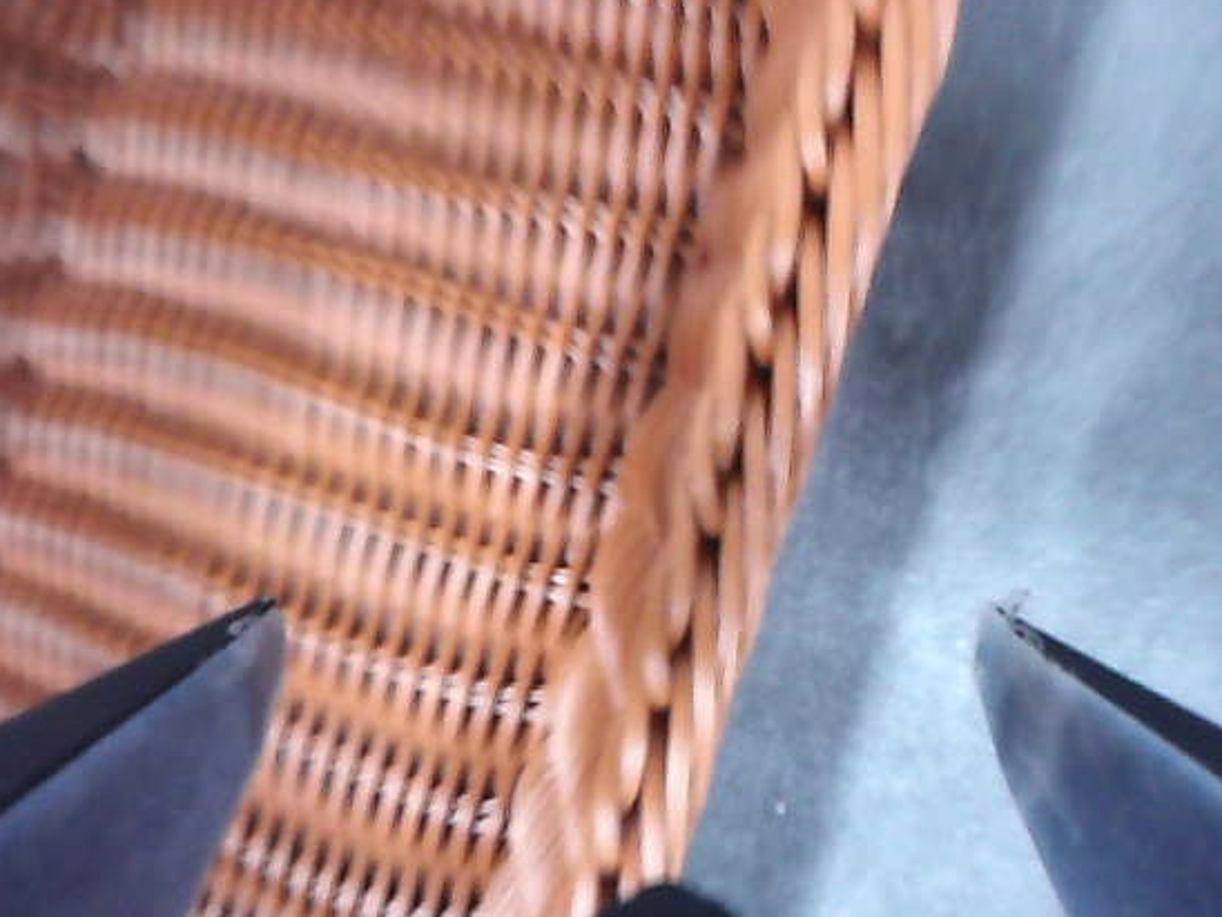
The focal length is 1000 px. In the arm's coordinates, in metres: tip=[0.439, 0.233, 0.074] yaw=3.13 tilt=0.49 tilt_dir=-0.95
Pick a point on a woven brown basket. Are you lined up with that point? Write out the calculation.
Woven brown basket: at (400, 257)
Where the gripper would land: (652, 625)
Gap right in the image ≈ -0.063 m
Gap up in the image ≈ 0.059 m
Image right, in the arm's axes = (cos(yaw), sin(yaw)) = (cos(3.13), sin(3.13)) = (-1.000, 0.012)
Image up, in the arm's axes = (-sin(yaw), cos(yaw)) = (-0.012, -1.000)
Move = gap right × image right + gap up × image up = -0.063 × (-1.000, 0.012) + 0.059 × (-0.012, -1.000) = (0.062, -0.060) m
New position = tip + move = (0.439, 0.233) + (0.062, -0.060) = (0.501, 0.173) m
Distance to move = √(0.062² + (-0.060)²) = 0.086 m
Lined up (within 0.02 m)? 0.086 ≥ 0.02, so no
